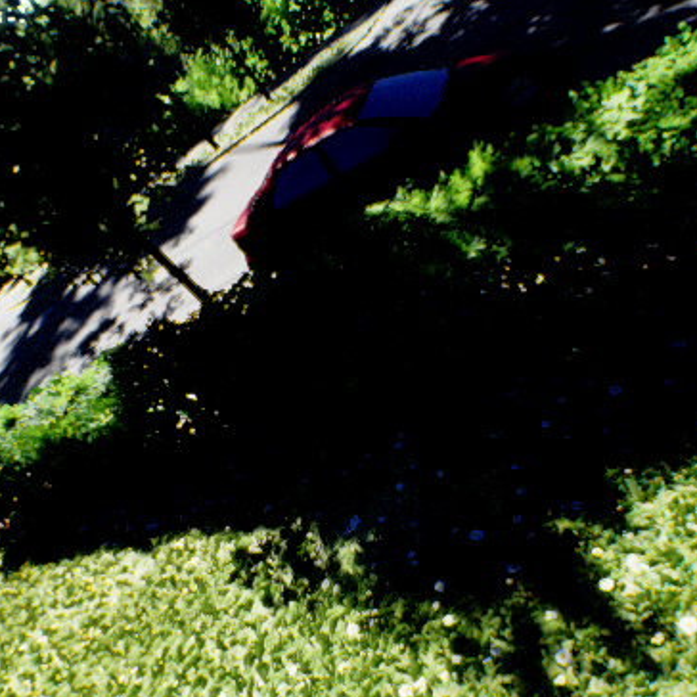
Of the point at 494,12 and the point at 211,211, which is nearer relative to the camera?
the point at 494,12

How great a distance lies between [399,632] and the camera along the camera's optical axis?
13.8ft

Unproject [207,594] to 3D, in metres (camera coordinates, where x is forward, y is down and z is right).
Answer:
(5.82, 2.46, -1.42)

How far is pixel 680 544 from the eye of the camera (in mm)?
3701

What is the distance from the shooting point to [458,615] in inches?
163

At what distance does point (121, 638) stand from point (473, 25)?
478 inches

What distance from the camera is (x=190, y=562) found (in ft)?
20.9

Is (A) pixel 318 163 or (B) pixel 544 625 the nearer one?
(B) pixel 544 625

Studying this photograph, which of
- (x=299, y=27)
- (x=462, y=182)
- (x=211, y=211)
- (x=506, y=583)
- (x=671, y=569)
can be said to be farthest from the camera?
(x=299, y=27)

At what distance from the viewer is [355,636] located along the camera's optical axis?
448cm

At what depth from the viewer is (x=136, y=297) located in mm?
15215

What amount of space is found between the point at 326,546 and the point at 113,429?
315 cm

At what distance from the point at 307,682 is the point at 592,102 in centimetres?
463

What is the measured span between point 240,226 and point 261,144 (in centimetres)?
849

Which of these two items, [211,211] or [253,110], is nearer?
[211,211]

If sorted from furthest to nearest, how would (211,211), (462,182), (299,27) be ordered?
(299,27), (211,211), (462,182)

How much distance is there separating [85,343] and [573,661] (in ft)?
48.4

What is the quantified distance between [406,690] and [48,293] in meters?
23.6

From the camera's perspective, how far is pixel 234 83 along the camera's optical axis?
878 inches

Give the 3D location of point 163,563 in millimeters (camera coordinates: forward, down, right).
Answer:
(6634, 2457, -2118)

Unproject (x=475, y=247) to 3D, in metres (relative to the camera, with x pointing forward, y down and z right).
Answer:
(4.46, -0.69, 0.87)

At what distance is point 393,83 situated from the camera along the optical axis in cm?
867

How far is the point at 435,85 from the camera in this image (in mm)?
8342
